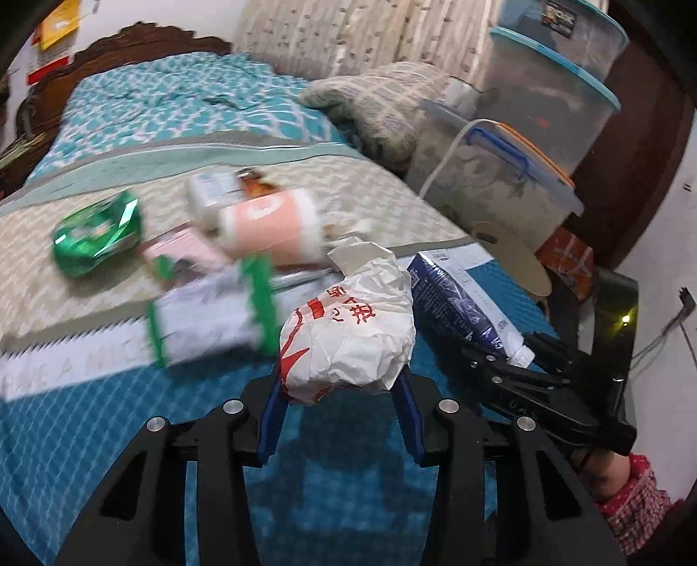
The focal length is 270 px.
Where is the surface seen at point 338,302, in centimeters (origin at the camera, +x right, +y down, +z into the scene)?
(-0.2, 0.4, 11.0)

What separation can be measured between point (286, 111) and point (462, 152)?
0.50m

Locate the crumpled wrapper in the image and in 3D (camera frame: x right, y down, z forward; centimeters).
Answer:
[349,335], at (0.2, 1.5, 9.7)

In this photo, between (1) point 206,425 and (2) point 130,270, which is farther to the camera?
(2) point 130,270

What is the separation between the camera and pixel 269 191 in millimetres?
286

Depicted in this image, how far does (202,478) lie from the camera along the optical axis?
46 mm

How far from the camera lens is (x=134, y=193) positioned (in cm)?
27.5

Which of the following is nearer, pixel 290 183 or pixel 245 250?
pixel 245 250

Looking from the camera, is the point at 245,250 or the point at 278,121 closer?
the point at 245,250

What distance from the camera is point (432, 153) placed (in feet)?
1.88

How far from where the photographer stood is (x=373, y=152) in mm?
708

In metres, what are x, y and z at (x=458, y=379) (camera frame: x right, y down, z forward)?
(0.102, 0.076, 0.212)

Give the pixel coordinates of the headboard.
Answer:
(143, 39)

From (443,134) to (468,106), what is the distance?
0.10 m

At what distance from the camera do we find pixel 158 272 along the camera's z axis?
173 mm

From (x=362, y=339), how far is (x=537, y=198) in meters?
0.59

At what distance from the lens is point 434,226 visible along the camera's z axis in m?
0.41

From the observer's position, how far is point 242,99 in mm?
794

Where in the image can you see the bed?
[108, 435]

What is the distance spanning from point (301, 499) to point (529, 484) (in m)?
0.13
